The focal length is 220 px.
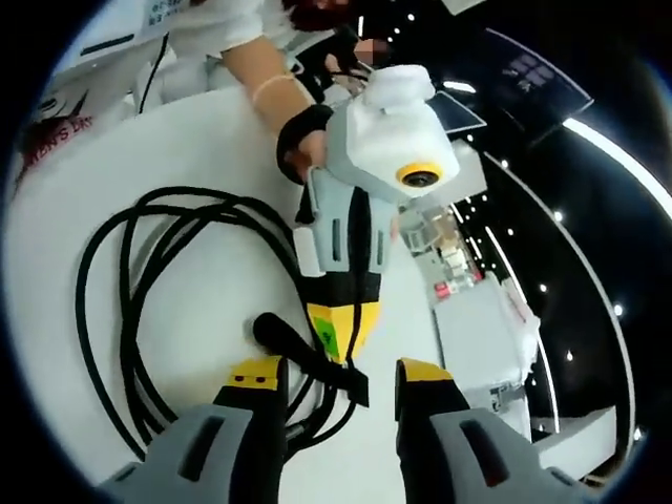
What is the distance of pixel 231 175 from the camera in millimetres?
138

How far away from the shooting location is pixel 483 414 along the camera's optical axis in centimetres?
4.8

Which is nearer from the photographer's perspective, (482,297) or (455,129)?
(455,129)

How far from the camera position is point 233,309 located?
0.106 m

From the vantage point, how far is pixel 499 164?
3.258 metres

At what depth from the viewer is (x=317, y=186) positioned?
12.6 cm

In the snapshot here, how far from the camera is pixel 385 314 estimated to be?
0.314 metres

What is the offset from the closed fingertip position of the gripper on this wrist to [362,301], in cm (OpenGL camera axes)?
(-0.1, 2.3, -1.8)

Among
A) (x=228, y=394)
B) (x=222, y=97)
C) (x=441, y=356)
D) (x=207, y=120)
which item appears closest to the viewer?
(x=228, y=394)

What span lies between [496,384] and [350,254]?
27.81 inches

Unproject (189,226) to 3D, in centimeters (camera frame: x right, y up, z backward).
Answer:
(-8.0, 1.4, -9.2)

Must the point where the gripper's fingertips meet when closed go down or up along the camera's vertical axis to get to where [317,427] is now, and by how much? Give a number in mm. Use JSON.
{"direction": "down", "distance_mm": 56}

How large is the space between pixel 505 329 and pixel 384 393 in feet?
1.855

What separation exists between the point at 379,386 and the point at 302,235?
0.192 m

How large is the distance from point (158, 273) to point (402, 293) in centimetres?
43.3

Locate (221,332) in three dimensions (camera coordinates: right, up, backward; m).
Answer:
(-0.063, -0.040, -0.094)

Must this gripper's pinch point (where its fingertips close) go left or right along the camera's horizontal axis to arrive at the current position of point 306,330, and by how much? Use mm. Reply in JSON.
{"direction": "left", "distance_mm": 41}

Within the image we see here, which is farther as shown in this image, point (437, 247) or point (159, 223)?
point (437, 247)

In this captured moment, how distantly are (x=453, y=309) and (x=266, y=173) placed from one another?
0.760 m

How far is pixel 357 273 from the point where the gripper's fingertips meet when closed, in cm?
4.6

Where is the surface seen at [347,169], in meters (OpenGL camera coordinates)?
(0.000, 0.046, -0.117)

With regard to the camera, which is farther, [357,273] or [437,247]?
[437,247]

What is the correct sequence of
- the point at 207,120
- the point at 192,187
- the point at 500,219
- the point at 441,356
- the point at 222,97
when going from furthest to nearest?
the point at 500,219 > the point at 441,356 > the point at 222,97 > the point at 207,120 > the point at 192,187

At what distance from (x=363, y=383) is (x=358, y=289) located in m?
0.096

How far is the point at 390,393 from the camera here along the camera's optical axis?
0.754 ft

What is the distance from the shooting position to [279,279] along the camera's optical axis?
0.149 m

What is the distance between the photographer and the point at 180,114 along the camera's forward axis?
0.101 meters
